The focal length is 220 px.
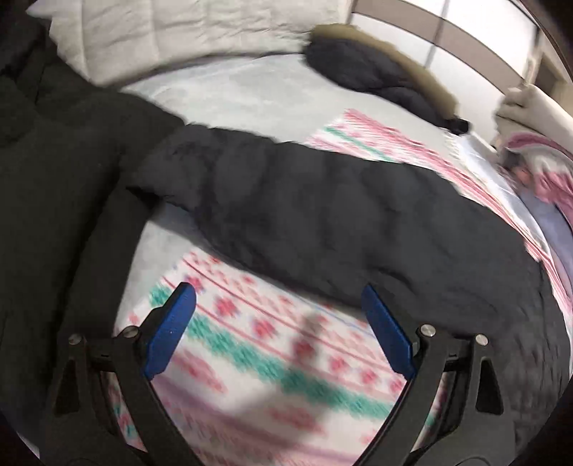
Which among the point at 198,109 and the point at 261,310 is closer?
the point at 261,310

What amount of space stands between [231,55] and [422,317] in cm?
59.2

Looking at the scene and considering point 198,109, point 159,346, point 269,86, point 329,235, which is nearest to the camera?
point 159,346

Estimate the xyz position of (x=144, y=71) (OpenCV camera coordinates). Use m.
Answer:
(-0.243, -0.280, 0.246)

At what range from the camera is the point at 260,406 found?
0.296ft

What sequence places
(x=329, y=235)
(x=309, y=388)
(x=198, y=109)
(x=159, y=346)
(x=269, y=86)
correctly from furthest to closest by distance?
(x=269, y=86), (x=198, y=109), (x=329, y=235), (x=309, y=388), (x=159, y=346)

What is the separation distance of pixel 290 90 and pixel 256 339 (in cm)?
39.8

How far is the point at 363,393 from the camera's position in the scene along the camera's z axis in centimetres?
10.2

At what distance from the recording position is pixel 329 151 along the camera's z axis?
203mm

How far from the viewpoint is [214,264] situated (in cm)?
13.3

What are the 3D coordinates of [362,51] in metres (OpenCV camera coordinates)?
(0.207, -0.481, 0.418)

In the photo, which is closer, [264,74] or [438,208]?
[438,208]

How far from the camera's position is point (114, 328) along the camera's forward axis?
9.1 centimetres

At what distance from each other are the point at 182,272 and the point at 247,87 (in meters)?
0.341

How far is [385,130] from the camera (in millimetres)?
333

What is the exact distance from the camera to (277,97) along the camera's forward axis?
313 mm

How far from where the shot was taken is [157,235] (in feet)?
0.435

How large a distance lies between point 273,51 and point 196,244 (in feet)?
2.092

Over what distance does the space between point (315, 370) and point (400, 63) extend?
70.1 cm

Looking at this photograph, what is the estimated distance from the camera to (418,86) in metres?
0.441

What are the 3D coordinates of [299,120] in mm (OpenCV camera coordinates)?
(18, -153, 274)

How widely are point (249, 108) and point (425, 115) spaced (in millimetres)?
512

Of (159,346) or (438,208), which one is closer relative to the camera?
(159,346)
